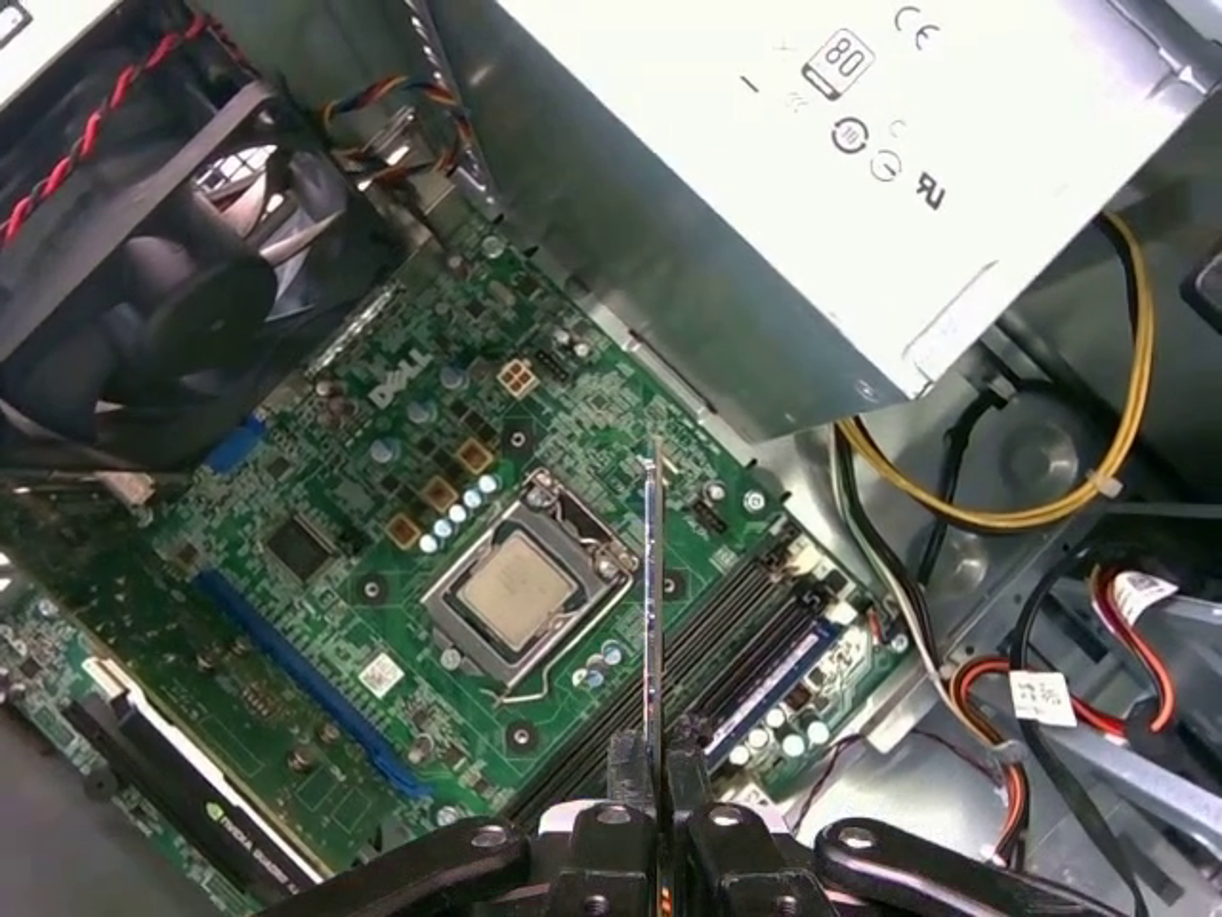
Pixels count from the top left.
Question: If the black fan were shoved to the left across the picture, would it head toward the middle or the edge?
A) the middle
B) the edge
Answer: B

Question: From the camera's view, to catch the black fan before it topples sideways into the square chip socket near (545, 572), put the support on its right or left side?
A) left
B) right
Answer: B

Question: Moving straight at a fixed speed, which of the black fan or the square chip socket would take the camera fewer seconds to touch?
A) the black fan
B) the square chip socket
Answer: A

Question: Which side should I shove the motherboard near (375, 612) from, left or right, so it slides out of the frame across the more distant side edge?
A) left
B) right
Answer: A

